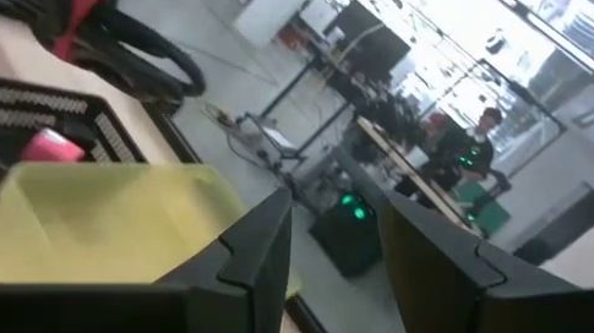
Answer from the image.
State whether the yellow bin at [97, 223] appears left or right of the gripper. Left.
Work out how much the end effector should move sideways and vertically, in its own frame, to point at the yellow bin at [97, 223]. Left: 20.9 cm, down: 16.1 cm.
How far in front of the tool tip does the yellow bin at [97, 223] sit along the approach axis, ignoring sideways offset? 23.6 cm.
